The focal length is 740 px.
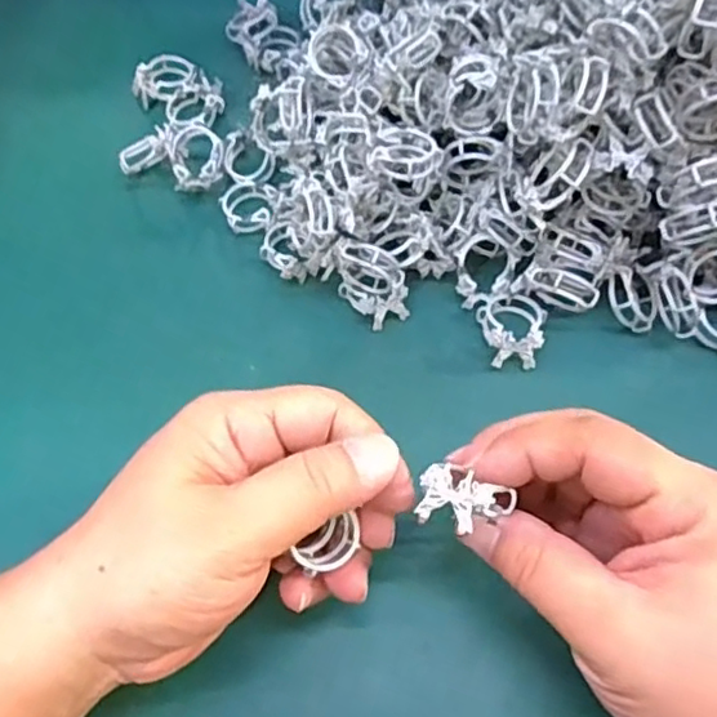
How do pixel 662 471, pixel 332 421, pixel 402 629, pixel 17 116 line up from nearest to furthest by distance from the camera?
1. pixel 662 471
2. pixel 332 421
3. pixel 402 629
4. pixel 17 116

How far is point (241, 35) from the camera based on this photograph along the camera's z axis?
15.55 inches

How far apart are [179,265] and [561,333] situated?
0.576ft

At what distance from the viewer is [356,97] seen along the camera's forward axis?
1.061ft

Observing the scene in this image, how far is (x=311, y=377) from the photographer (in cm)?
31.8

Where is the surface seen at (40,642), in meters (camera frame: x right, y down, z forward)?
(-0.085, 0.076, 0.198)

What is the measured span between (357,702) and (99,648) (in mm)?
95

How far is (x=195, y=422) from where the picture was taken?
0.728 feet

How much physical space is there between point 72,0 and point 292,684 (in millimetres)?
400

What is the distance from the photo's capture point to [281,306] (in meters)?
0.330

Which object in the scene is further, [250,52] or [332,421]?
[250,52]

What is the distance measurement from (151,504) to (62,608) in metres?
0.035

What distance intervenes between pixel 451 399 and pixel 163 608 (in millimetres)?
155

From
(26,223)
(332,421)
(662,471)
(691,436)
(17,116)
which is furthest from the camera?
(17,116)

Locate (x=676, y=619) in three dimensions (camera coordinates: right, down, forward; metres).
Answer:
(0.083, 0.069, 0.194)

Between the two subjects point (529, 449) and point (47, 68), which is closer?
point (529, 449)

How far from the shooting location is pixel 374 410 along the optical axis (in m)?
0.313

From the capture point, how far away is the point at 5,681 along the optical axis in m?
0.196

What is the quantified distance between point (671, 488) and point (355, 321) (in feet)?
0.518

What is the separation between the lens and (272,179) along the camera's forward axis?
347mm

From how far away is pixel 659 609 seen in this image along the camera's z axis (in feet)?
0.641

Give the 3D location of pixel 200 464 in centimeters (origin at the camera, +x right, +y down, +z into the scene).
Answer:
(-4.5, 3.1, 21.3)

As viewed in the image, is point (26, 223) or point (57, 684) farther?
point (26, 223)
